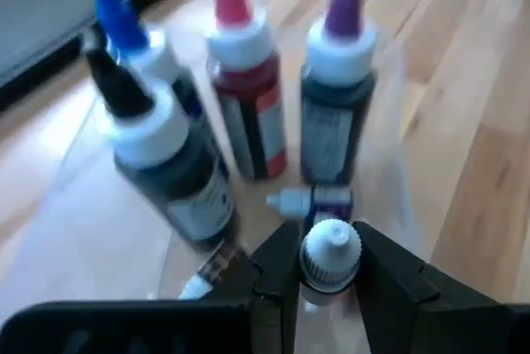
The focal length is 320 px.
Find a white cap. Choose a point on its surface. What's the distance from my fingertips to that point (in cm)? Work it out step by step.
Where the fingertips would meet: at (332, 239), depth ≈ 11.0 cm
White cap: at (331, 245), depth ≈ 8.1 cm
Ahead = object depth - fingertip depth = 8.1 - 11.0 = -2.9 cm
Right of the fingertips ≈ -0.3 cm
Down from the fingertips ≈ -0.3 cm
Straight-line distance = √(ahead² + right² + down²) = √((-2.9)² + (-0.3)² + (-0.3)²) = 2.9 cm
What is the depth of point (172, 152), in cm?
11.1
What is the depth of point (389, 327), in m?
0.076
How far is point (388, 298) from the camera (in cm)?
7.6
